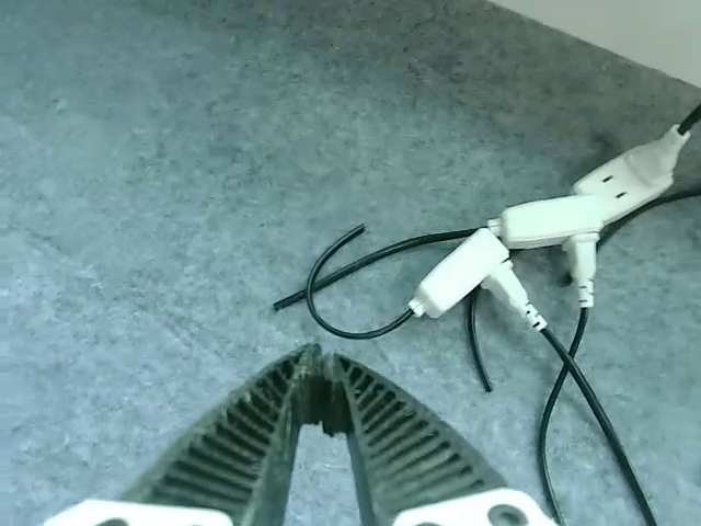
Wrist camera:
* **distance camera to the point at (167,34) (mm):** 329
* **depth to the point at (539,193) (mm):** 295
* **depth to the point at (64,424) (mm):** 255
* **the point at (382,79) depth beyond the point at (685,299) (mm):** 42
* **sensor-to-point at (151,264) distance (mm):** 280
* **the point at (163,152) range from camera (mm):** 302
